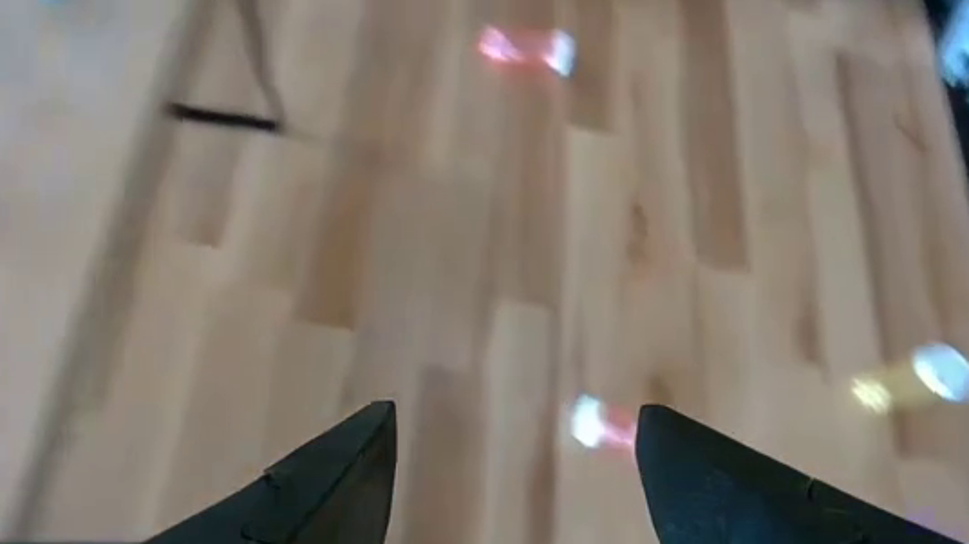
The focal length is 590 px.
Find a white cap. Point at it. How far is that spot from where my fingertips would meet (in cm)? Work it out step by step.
Where the fingertips would meet: pixel (529, 432), depth ≈ 11.0 cm
White cap: pixel (944, 369), depth ≈ 32.5 cm
Ahead = object depth - fingertip depth = 32.5 - 11.0 = 21.5 cm
Right of the fingertips ≈ 25.3 cm
Down from the fingertips ≈ 0.3 cm
Distance = √(ahead² + right² + down²) = √(21.5² + 25.3² + 0.3²) = 33.2 cm
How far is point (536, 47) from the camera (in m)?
0.449
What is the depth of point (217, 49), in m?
0.421
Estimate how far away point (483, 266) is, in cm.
38.7
